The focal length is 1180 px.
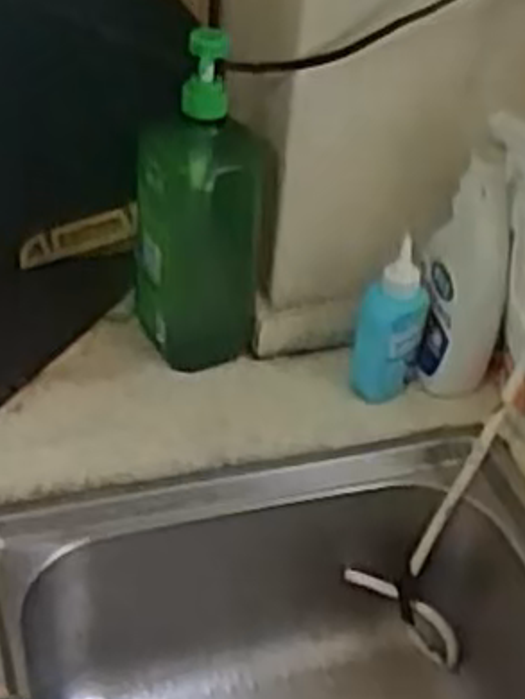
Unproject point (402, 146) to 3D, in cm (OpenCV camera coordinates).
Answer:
(11.1, -16.1, 93.4)

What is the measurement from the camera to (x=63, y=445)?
0.93 meters

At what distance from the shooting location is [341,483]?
93.5 cm

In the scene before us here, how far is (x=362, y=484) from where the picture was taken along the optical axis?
0.94m

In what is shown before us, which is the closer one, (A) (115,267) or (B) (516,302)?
(B) (516,302)

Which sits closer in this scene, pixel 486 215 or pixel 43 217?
pixel 486 215

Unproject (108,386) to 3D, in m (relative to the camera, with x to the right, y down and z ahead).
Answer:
(-0.128, 0.030, 0.993)

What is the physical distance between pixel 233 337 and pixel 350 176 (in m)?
0.17

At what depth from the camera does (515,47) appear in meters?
0.86

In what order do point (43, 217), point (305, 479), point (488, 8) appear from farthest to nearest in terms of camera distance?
point (43, 217) → point (305, 479) → point (488, 8)

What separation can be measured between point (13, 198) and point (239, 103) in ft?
0.83

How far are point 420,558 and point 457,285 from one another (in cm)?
22.7

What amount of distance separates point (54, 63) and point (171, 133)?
0.13 metres

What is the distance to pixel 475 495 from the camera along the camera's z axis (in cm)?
91.7

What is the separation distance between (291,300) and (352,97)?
0.637ft

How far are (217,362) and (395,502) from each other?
0.19 metres

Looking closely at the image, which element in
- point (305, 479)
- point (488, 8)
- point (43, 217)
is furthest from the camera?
point (43, 217)

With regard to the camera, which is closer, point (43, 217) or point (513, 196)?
point (513, 196)

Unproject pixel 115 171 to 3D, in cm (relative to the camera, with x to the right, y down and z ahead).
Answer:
(-12.7, -15.5, 103.1)

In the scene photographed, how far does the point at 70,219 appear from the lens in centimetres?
106.9

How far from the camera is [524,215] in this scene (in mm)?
893

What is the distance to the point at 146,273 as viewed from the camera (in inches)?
38.37

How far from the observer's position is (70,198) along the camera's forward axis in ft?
3.46
